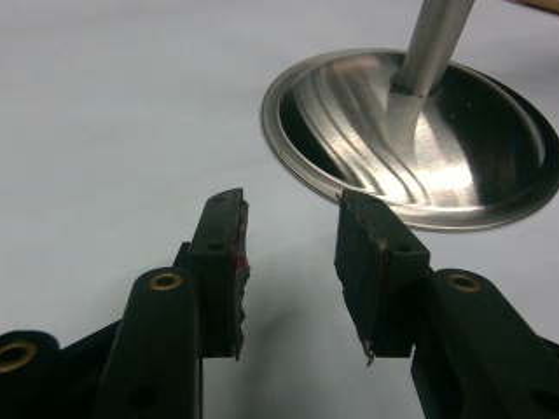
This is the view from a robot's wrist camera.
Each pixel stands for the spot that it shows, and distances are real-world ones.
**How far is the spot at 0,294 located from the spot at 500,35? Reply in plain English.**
Roughly 13.0 inches.

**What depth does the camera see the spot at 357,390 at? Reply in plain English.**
4.4 inches.

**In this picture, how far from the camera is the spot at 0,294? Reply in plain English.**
It's about 4.9 inches away.

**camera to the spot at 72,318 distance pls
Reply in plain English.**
4.7 inches.

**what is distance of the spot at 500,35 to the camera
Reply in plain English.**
Roughly 10.9 inches from the viewpoint.

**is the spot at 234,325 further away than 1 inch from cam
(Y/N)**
Y

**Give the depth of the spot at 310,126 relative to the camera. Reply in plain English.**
Looks like 7.3 inches.

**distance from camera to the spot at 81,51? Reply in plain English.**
It's roughly 9.3 inches from the lens.

